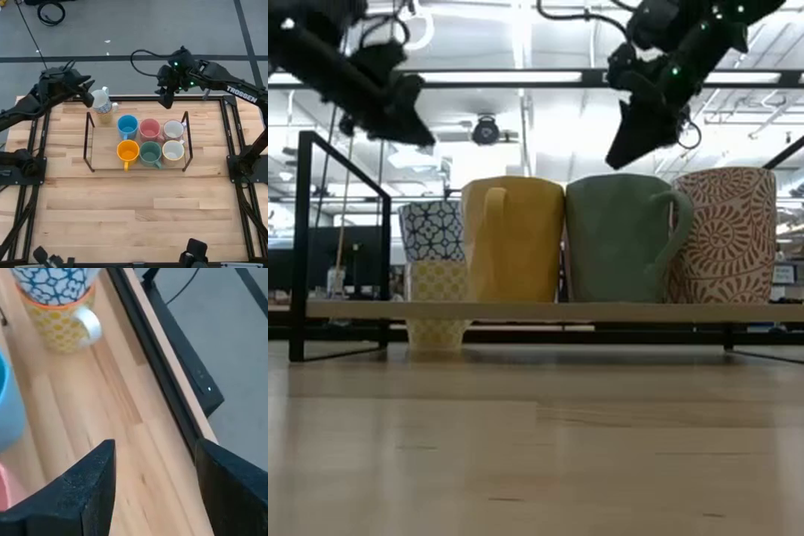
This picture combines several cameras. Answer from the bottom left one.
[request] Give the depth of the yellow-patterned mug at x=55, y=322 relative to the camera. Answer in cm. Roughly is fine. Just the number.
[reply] 31
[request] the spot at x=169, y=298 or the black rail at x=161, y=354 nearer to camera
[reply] black rail at x=161, y=354
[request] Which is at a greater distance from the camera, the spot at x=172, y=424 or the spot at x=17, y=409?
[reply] spot at x=172, y=424
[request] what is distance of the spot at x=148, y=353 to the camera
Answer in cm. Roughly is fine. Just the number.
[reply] 40
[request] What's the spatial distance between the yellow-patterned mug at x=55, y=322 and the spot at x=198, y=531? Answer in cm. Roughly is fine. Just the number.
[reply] 28
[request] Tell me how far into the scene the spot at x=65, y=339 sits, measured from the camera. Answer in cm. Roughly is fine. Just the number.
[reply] 35
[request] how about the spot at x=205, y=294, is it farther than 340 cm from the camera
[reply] Nope
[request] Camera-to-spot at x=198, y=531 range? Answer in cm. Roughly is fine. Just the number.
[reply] 32
